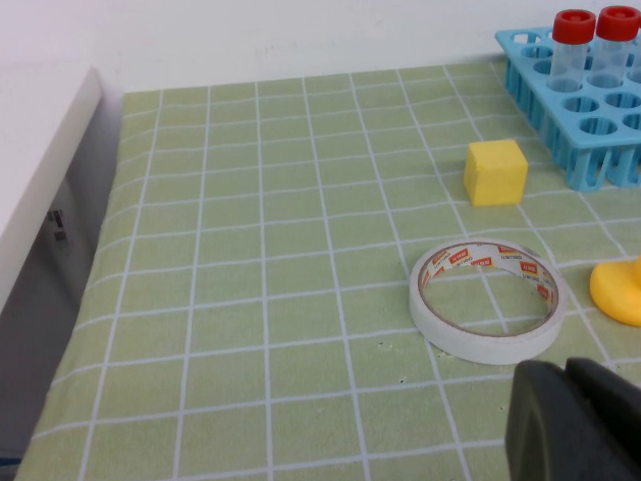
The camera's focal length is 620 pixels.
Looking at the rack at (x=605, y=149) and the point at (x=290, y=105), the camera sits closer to the rack at (x=605, y=149).
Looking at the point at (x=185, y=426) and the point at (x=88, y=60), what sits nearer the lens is the point at (x=185, y=426).
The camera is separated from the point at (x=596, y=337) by 14.5 inches.
